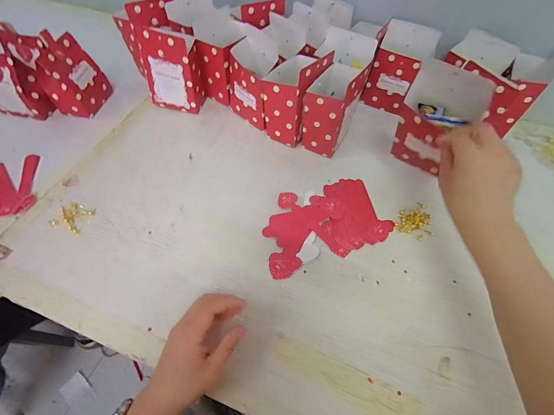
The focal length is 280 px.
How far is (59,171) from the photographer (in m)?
0.473

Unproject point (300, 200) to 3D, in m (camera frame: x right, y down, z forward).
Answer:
(0.040, -0.012, 0.461)

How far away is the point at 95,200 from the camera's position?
44.8cm

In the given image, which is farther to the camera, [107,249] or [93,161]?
[93,161]

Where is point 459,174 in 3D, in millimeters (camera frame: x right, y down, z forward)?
(197, -36, 299)

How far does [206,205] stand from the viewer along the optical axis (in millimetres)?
458

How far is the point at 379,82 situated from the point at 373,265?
376mm

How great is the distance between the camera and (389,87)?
55.6 cm

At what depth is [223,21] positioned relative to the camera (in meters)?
0.527

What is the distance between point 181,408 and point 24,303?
262 mm

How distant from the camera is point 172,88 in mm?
529

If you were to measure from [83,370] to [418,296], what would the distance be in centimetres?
107.7

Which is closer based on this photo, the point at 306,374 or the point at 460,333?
the point at 306,374

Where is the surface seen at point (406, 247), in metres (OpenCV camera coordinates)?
(0.201, 0.061, 0.427)

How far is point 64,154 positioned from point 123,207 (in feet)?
0.561

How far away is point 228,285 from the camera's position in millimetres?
381

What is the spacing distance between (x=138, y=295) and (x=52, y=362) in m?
0.884

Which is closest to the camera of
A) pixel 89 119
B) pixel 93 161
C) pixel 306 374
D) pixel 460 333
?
pixel 306 374

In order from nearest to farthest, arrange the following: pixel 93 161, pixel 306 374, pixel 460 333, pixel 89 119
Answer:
pixel 306 374 < pixel 460 333 < pixel 93 161 < pixel 89 119

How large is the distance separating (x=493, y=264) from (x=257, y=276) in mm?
273

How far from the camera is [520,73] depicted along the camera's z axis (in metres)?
0.539

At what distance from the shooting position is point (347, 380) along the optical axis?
1.079ft

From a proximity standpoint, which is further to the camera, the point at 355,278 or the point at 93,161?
the point at 93,161
